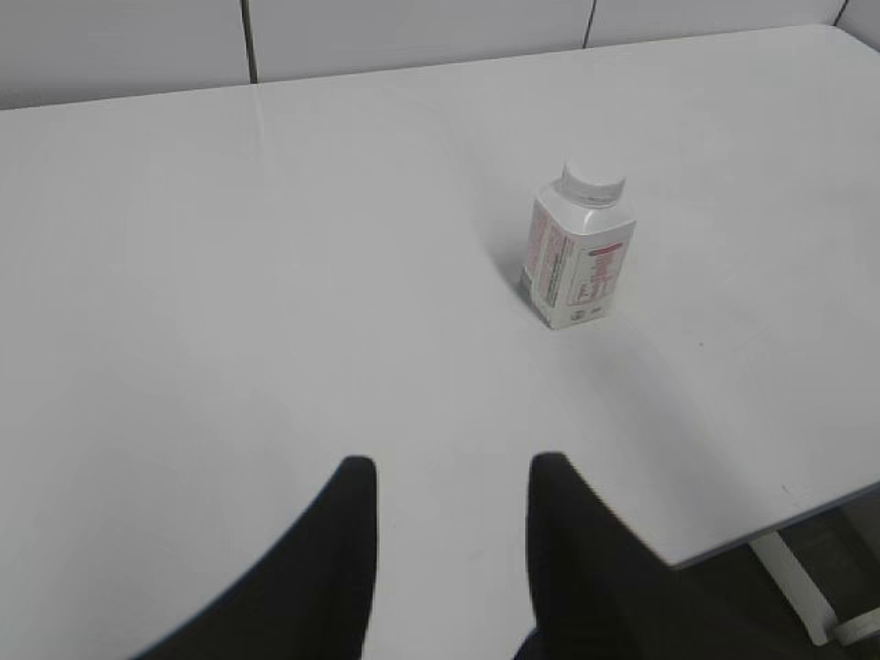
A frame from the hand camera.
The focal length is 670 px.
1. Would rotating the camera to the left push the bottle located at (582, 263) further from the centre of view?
yes
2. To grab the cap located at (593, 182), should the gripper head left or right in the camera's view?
right
